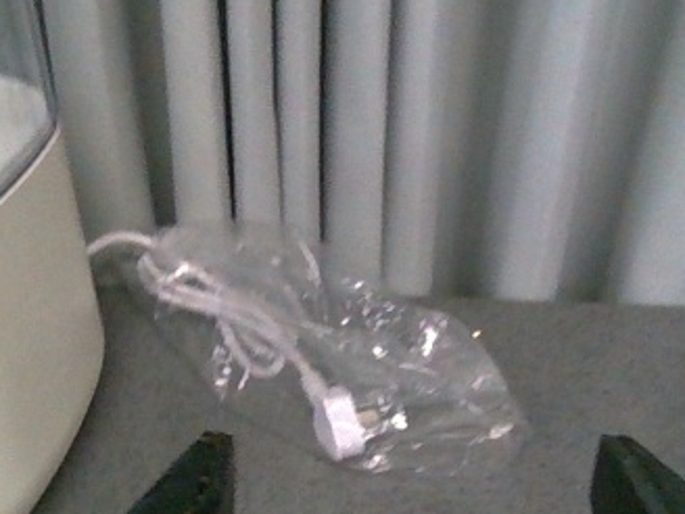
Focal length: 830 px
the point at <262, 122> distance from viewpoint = 514 mm
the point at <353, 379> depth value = 446 mm
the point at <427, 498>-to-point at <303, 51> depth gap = 72 mm
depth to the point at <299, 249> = 530 mm
